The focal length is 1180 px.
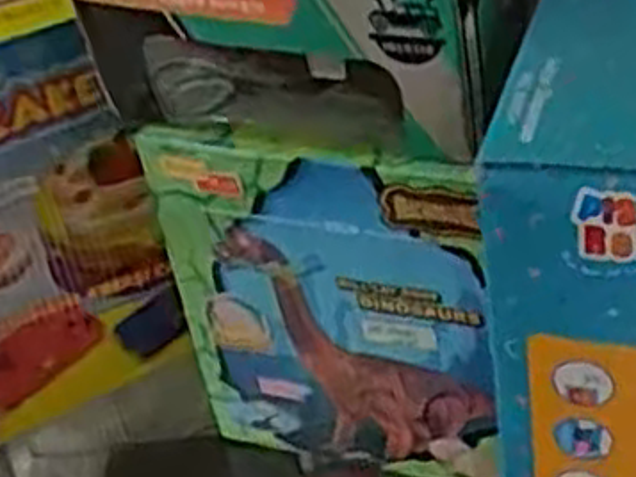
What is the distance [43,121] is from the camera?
0.47 m

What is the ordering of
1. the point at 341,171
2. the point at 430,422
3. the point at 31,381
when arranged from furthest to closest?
the point at 31,381
the point at 430,422
the point at 341,171

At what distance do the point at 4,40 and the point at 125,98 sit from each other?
53mm

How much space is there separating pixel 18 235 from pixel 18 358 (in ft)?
0.21

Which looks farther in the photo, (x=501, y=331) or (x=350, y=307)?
(x=350, y=307)

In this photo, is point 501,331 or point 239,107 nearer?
point 501,331

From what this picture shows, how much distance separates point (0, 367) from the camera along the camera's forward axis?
531 mm

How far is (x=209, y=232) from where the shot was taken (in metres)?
0.45

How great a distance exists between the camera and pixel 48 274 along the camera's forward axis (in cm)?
50.8

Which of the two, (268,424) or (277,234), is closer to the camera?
(277,234)

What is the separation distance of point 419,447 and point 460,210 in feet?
0.41

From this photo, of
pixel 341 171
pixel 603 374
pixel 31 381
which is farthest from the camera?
pixel 31 381

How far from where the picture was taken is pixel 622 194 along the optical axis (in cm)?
28.3

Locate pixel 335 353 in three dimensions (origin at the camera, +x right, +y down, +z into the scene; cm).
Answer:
(0.8, 4.5, 46.8)

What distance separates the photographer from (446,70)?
1.188 feet

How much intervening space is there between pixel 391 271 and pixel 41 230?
153 mm

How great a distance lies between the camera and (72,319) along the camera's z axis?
52.8 centimetres

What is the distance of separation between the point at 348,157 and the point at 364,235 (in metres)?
0.03

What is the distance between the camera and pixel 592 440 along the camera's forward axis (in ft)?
1.11

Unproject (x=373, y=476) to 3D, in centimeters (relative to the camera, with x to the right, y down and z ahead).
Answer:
(3.4, 14.6, 72.7)

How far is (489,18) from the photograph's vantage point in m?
0.38

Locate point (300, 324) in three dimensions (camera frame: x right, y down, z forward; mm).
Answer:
(-6, 34, 467)

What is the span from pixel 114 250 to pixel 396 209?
159 millimetres
